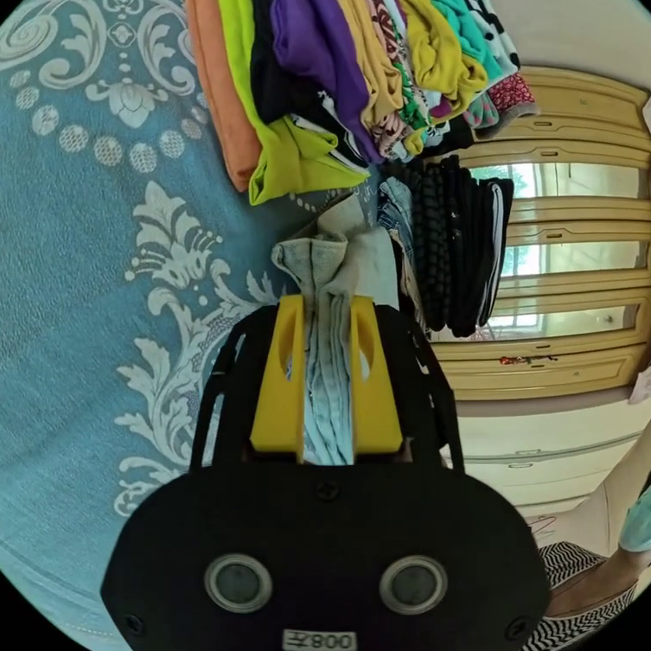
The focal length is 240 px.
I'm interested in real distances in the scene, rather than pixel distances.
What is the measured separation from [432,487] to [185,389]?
0.492 ft

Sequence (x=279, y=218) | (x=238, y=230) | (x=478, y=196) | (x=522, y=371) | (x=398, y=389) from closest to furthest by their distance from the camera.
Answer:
1. (x=398, y=389)
2. (x=238, y=230)
3. (x=279, y=218)
4. (x=478, y=196)
5. (x=522, y=371)

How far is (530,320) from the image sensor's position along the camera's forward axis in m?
1.04

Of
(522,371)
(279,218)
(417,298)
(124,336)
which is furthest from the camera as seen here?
(522,371)

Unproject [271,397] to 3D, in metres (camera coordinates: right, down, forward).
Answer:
(-0.017, 0.023, 0.076)

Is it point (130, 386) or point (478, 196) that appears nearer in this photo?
point (130, 386)

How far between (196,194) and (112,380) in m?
0.13

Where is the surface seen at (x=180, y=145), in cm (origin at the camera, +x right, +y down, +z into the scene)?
(-10.4, -12.5, 12.4)

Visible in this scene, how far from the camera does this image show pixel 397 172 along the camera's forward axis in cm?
52.1

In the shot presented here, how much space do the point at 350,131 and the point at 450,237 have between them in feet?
1.38

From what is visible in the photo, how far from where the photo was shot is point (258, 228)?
0.20 metres

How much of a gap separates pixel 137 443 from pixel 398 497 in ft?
0.47

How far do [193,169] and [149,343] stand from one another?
0.12 meters

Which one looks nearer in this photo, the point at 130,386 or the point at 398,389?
the point at 398,389

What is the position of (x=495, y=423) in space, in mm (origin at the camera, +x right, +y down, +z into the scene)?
(1114, 661, 1299)

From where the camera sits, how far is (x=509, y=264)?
3.282ft

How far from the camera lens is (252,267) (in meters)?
0.20

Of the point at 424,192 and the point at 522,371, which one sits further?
the point at 522,371

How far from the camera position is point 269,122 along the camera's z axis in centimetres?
12.6

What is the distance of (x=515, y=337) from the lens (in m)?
1.15

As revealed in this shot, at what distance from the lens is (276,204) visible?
224 mm

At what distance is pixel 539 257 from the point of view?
0.89 meters

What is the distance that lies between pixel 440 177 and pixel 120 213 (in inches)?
23.44
